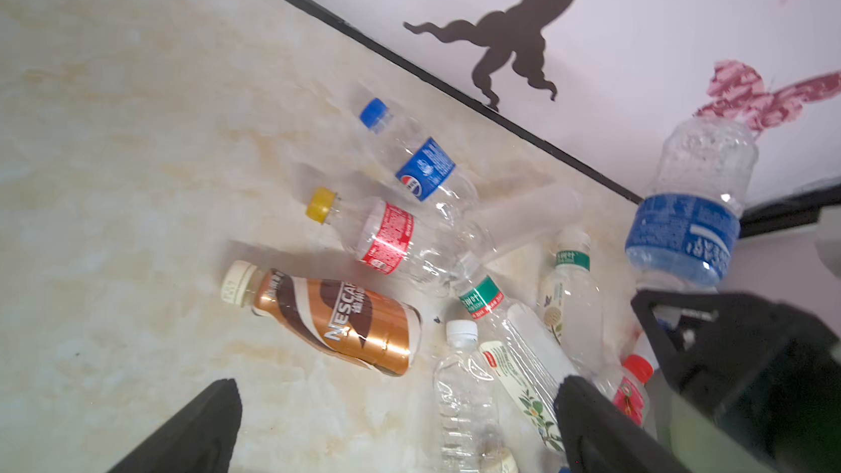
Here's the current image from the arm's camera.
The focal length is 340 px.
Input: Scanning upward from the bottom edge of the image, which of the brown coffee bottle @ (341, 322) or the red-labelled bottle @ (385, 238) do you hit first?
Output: the brown coffee bottle
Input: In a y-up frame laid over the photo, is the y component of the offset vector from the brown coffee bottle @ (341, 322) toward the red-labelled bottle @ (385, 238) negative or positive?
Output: positive
